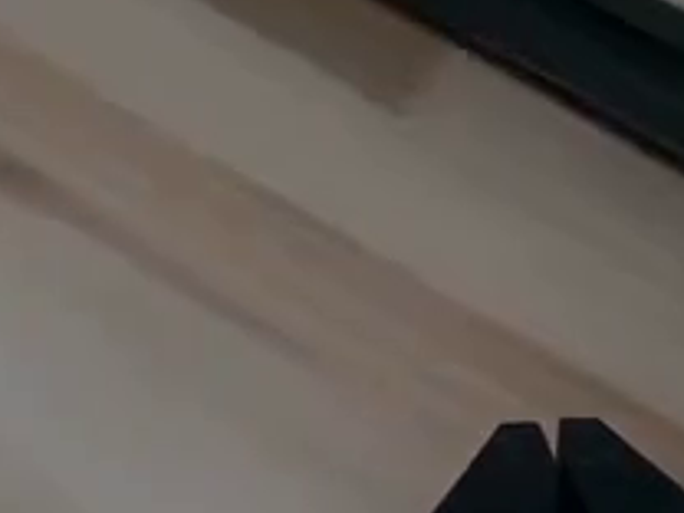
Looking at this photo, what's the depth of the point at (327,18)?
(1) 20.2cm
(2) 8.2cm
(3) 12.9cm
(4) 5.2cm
(1)
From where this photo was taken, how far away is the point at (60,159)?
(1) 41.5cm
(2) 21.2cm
(2)
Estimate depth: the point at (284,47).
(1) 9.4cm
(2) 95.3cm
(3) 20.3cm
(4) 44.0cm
(3)
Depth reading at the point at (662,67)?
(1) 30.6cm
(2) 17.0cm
(2)
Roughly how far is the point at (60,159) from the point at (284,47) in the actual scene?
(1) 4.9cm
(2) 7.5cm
(1)
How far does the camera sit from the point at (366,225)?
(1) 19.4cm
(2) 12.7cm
(1)
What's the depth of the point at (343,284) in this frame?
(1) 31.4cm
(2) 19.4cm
(2)
